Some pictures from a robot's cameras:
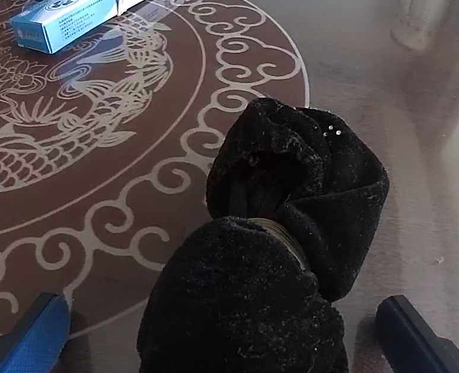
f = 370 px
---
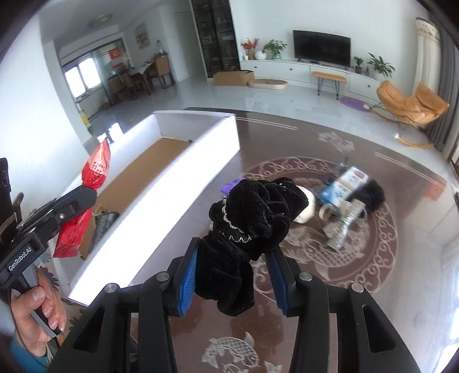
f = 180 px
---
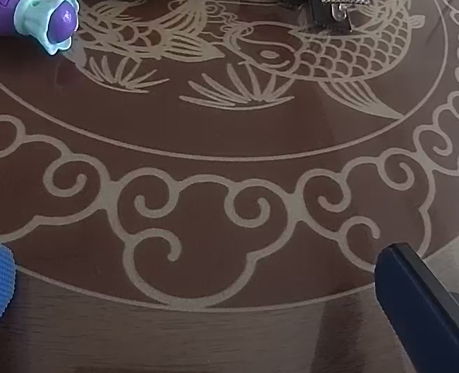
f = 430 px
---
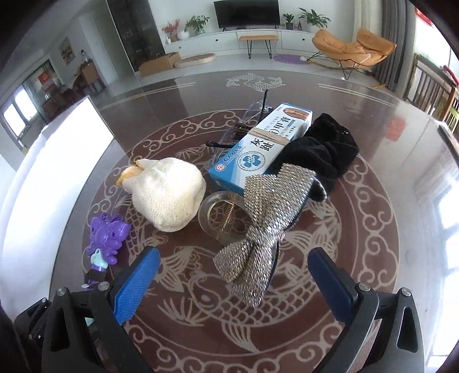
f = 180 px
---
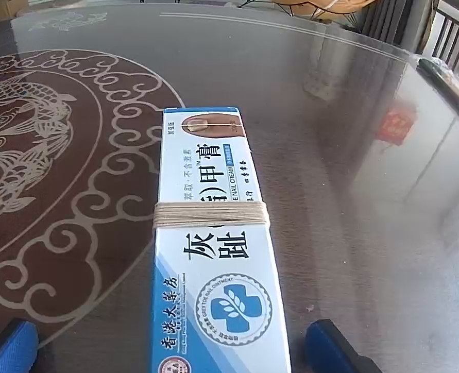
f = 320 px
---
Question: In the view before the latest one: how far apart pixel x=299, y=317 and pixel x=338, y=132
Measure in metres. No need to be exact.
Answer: 0.17 m

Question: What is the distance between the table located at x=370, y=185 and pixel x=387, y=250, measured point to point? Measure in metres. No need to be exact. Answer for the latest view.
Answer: 0.05 m

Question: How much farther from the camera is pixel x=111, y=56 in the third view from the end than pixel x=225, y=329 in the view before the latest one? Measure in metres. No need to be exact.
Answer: 0.05 m

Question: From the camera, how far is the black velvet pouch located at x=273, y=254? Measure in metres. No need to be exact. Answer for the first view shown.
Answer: 0.08 m

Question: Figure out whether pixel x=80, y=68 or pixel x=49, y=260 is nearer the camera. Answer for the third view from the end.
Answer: pixel x=49, y=260

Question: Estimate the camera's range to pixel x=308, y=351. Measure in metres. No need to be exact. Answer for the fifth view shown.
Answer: 0.11 m

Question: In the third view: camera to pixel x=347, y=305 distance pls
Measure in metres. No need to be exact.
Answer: 0.13 m

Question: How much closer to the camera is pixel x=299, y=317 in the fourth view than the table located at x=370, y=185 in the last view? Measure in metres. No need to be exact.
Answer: 0.08 m

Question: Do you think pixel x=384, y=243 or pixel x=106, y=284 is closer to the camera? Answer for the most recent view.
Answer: pixel x=106, y=284

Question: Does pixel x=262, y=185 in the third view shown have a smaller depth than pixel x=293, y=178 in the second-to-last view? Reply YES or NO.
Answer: NO

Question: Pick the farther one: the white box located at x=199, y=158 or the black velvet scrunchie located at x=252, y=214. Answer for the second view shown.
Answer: the white box

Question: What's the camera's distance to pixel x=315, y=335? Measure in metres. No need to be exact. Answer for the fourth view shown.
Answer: 0.09 m

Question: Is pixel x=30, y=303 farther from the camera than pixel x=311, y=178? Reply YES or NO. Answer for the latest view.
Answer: NO

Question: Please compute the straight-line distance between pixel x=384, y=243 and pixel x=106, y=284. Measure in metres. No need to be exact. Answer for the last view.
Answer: 0.14 m

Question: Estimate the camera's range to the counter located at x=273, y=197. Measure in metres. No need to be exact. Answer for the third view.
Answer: 0.14 m

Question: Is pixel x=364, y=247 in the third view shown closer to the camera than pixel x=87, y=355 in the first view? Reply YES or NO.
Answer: NO

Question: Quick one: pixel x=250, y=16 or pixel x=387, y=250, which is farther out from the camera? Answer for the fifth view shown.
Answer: pixel x=250, y=16

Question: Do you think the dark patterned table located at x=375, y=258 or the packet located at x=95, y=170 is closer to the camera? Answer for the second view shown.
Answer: the packet

